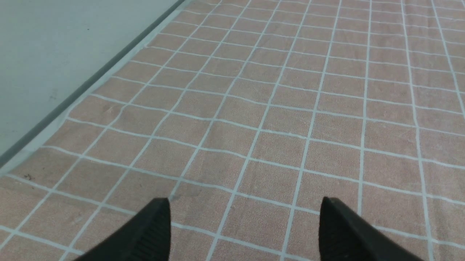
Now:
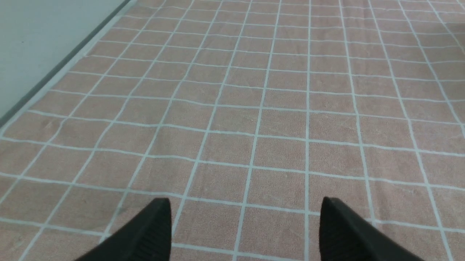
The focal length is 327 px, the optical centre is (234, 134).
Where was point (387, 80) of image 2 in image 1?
[451, 94]
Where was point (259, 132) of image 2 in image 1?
[312, 136]
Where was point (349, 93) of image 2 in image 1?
[409, 104]
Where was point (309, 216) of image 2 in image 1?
hidden
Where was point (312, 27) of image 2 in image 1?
[372, 32]
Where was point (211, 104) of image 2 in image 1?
[264, 103]
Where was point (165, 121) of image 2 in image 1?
[218, 116]
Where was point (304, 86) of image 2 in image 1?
[361, 92]
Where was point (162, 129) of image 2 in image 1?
[215, 123]
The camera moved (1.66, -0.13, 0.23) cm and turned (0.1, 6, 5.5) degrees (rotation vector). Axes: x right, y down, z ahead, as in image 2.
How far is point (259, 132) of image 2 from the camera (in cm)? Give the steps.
In image 1: (312, 136)
Lens distortion: small
Without the rotation = (312, 136) rotated by (-0.1, -6, -5.5) degrees = (276, 131)
Disparity in x = 276 - 259 = 17 px
Pixels from centre = 276 - 234 = 42 px
Depth = (focal length × move right - pixels from centre × move ahead) / disparity = (327 × 1.66 - 42 × 0.23) / 17 = (542.82 - 9.66) / 17 = 533.16 / 17 = 31.4 cm
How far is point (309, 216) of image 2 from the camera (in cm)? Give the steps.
In image 1: hidden, so can't triangulate
Depth by eye ≈ 24.4 cm
